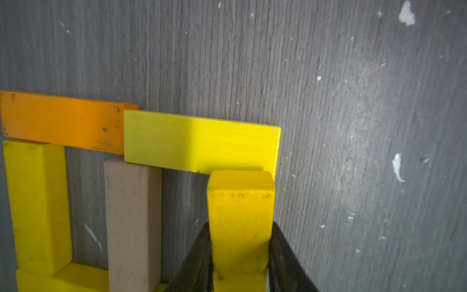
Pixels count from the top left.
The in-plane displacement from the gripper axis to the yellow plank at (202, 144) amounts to 19 millimeters to the left and 46 millimeters up.
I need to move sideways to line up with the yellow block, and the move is 1 millimeter to the right.
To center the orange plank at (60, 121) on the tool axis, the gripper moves 109 millimeters to the left and 52 millimeters up.
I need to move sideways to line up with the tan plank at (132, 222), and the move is 65 millimeters to the left.
